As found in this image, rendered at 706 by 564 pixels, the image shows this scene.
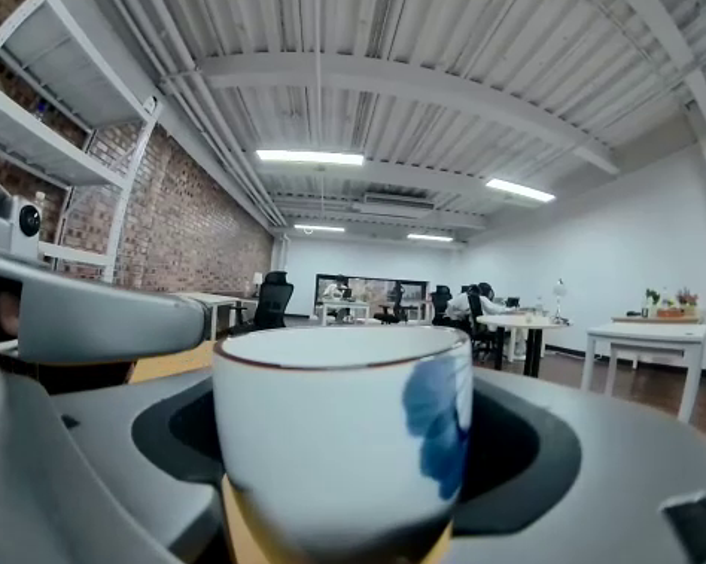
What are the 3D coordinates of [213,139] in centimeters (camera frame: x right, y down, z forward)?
(-151.0, -150.4, 188.3)

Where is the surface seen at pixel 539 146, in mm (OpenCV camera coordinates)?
(2393, -1636, 2048)

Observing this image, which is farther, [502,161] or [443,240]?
[443,240]

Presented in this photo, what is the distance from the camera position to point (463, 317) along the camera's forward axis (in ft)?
10.31

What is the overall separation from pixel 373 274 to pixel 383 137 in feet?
9.50

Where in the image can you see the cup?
(341, 441)

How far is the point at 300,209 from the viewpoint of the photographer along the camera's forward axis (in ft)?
14.13

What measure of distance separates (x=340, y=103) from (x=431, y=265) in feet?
12.57

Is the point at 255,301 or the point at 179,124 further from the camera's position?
the point at 255,301

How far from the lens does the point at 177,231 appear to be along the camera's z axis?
6.570ft

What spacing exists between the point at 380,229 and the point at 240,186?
290.0 centimetres

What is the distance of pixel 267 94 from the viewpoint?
1.72m

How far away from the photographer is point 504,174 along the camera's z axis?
287.6 centimetres

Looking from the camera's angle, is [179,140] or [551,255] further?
[551,255]

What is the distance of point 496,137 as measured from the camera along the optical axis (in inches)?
82.27

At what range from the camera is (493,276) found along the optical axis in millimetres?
4067

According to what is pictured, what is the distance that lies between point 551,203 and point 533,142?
1388 millimetres

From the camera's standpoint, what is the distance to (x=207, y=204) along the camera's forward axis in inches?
98.20
